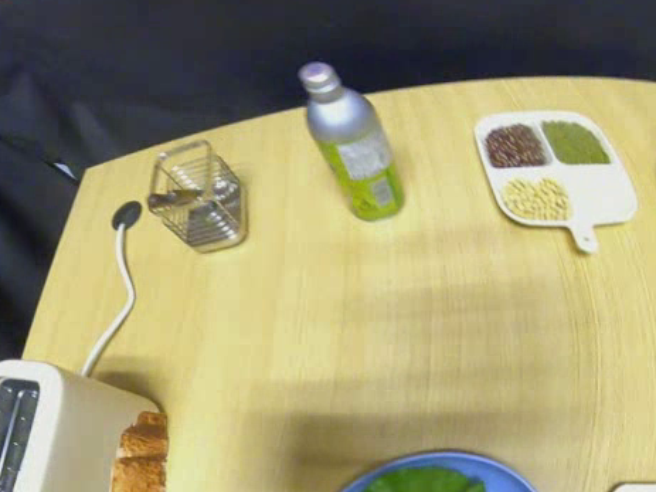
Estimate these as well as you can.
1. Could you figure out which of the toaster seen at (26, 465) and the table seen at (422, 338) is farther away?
In this photo, of the toaster seen at (26, 465) and the table seen at (422, 338), the more distant one is the table.
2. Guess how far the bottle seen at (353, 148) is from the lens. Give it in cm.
The distance from the camera to the bottle seen at (353, 148) is 39.4 centimeters.
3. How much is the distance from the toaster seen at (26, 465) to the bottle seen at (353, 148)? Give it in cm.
distance from the toaster seen at (26, 465) to the bottle seen at (353, 148) is roughly 39.1 centimeters
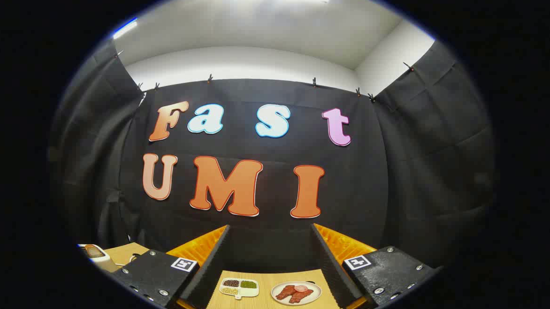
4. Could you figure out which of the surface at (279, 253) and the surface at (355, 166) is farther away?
In this photo, of the surface at (279, 253) and the surface at (355, 166), the more distant one is the surface at (355, 166).
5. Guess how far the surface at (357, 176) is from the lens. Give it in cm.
The distance from the camera to the surface at (357, 176) is 79.6 centimeters.
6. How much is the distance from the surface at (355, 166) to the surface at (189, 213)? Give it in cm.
distance from the surface at (355, 166) to the surface at (189, 213) is roughly 99.0 centimeters
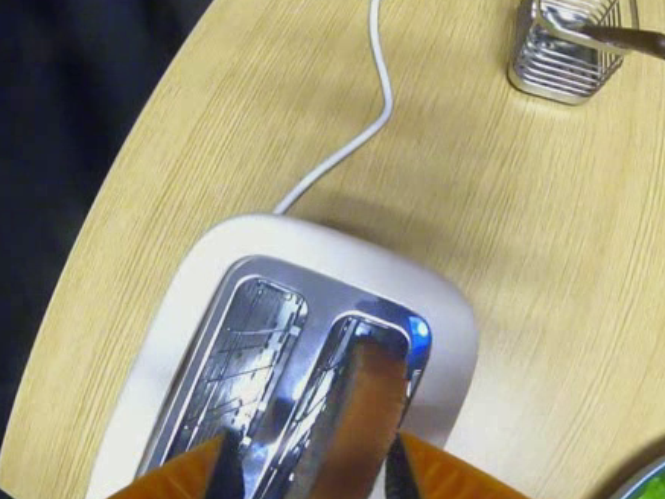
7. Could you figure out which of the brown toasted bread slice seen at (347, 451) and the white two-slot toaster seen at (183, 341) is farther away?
In this photo, of the brown toasted bread slice seen at (347, 451) and the white two-slot toaster seen at (183, 341), the more distant one is the white two-slot toaster.
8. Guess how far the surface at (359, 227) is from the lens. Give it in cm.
The distance from the camera to the surface at (359, 227) is 37.7 centimeters.
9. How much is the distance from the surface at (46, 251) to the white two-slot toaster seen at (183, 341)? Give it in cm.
distance from the surface at (46, 251) to the white two-slot toaster seen at (183, 341) is roughly 64.2 centimeters
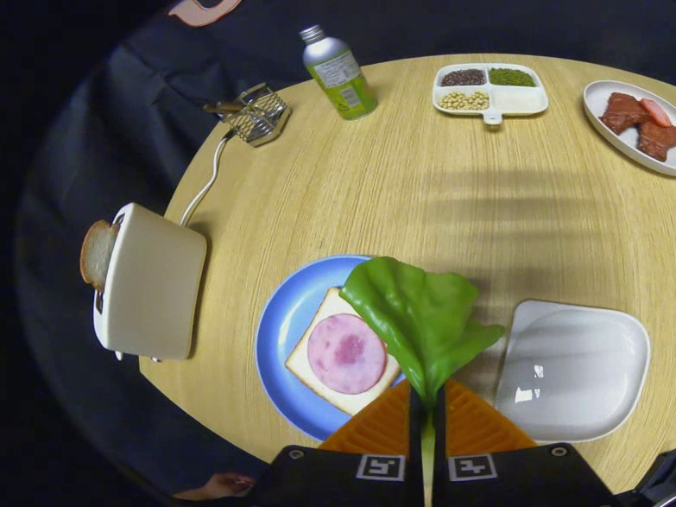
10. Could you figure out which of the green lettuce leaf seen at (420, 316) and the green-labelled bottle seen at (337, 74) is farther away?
In this photo, of the green lettuce leaf seen at (420, 316) and the green-labelled bottle seen at (337, 74), the more distant one is the green-labelled bottle.
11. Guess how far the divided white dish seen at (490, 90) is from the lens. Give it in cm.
The distance from the camera to the divided white dish seen at (490, 90) is 28.8 centimeters.
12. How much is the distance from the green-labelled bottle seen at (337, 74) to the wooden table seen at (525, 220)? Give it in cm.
distance from the green-labelled bottle seen at (337, 74) to the wooden table seen at (525, 220) is roughly 31.3 centimeters
